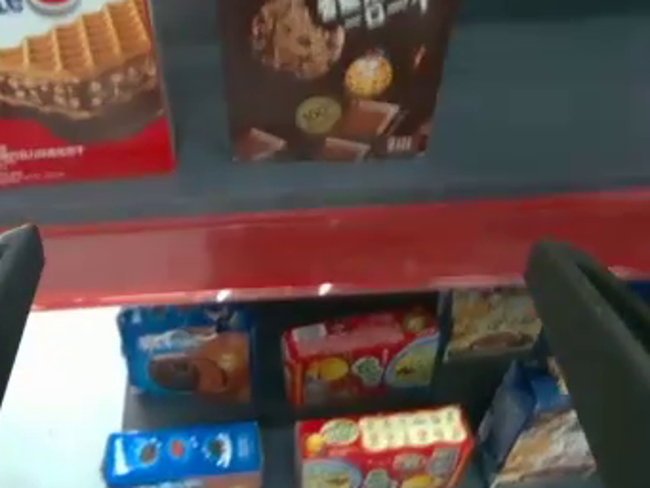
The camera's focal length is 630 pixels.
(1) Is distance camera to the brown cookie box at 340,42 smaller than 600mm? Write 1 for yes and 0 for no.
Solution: 1
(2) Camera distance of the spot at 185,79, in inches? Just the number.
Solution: 13.5
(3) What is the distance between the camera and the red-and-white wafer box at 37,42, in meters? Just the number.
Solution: 0.225
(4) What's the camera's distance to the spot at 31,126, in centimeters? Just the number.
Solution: 25.6
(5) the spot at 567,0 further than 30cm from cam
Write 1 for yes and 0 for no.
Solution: 1
